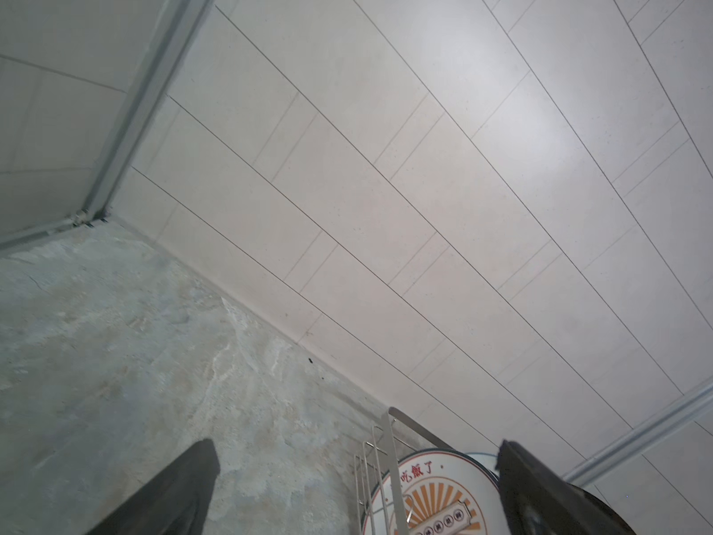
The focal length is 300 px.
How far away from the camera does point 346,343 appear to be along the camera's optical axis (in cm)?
61.7

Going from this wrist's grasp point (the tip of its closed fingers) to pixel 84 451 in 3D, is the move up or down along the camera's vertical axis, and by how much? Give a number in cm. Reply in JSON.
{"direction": "down", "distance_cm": 8.4}

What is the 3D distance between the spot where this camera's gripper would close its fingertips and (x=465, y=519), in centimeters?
32.3

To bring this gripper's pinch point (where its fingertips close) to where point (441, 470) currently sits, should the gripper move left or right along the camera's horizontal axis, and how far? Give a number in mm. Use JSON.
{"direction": "right", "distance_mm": 109}

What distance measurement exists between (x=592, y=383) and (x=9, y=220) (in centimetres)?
108.1

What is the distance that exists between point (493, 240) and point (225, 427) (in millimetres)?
513

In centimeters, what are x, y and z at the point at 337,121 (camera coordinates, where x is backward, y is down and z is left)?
(-48.2, -21.2, 3.1)

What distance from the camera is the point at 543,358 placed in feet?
2.14

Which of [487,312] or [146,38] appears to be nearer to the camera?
[146,38]

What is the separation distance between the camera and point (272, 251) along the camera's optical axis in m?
0.55

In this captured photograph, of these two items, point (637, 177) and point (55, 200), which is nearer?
point (55, 200)

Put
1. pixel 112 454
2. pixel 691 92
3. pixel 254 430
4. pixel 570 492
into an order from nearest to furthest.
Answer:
pixel 570 492, pixel 112 454, pixel 254 430, pixel 691 92

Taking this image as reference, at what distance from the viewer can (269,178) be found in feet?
1.66

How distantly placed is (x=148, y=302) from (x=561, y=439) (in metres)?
0.94

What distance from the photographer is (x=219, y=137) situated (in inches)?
18.94

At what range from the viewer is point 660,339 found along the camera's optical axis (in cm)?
64.4

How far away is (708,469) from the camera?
61.9 centimetres

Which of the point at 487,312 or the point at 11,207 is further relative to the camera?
the point at 487,312

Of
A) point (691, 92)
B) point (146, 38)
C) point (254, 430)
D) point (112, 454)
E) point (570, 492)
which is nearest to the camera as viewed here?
point (570, 492)

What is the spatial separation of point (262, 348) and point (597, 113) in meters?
0.65

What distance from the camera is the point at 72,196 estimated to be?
454 millimetres

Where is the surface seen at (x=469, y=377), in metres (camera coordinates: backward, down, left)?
(-0.662, 0.235, -0.255)

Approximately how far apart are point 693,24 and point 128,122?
83.3 cm

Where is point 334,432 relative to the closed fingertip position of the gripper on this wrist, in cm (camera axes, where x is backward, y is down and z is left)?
(-37.5, 19.2, 3.4)

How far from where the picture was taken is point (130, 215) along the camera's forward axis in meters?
0.51

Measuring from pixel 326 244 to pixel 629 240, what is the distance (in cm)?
57.2

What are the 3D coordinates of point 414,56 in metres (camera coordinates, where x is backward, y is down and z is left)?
(-0.458, -0.289, -0.085)
